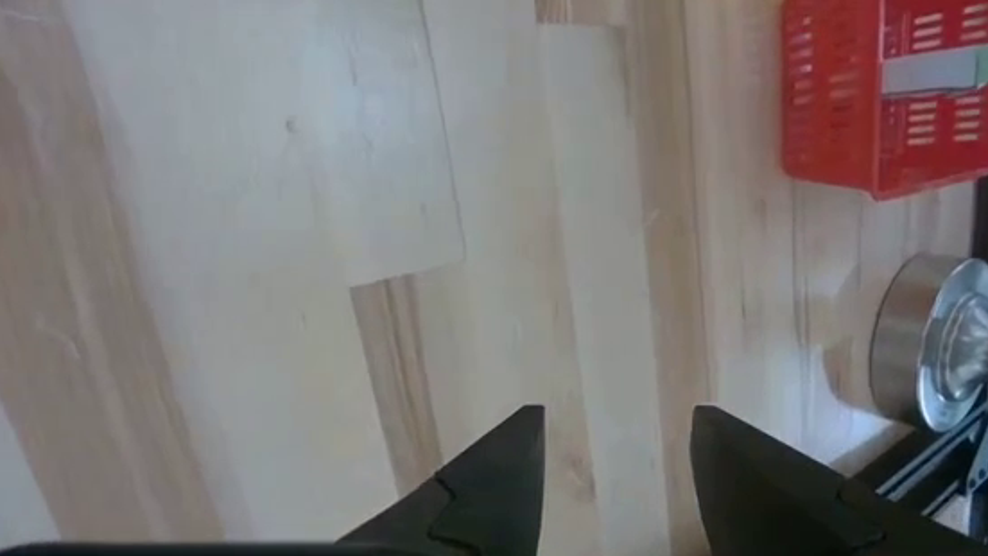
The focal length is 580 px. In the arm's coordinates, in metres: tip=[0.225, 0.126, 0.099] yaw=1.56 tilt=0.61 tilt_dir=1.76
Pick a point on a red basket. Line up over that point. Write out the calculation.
Red basket: at (863, 144)
Spot straight below the gripper: (405, 310)
Error right in the picture ~ 0.199 m
Error up in the picture ~ 0.061 m
Picture right, in the arm's axes = (cos(yaw), sin(yaw)) = (cos(1.56), sin(1.56)) = (0.011, 1.000)
Picture up, in the arm's axes = (-sin(yaw), cos(yaw)) = (-1.000, 0.011)
Move = error right * picture right + error up * picture up = 0.199 * (0.011, 1.000) + 0.061 * (-1.000, 0.011) = (-0.059, 0.200) m
New position = tip + move = (0.225, 0.126) + (-0.059, 0.200) = (0.166, 0.326) m
Distance to move = sqrt((-0.059)**2 + 0.200**2) = 0.209 m
Lined up already (within 0.02 m)? 0.209 >= 0.02, so no
